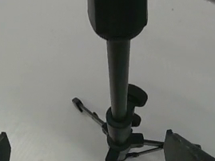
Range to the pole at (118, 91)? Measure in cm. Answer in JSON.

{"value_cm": 17.2}

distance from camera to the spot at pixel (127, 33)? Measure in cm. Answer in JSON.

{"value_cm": 11.2}

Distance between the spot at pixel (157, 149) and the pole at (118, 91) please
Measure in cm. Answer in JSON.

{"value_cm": 22.2}

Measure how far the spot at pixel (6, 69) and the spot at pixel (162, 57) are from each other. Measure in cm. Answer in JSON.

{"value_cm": 21.3}

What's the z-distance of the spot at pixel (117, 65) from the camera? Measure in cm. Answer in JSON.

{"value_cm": 14.3}

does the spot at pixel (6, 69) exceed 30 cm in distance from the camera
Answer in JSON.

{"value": true}

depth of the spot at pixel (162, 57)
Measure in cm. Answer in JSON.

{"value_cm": 42.8}

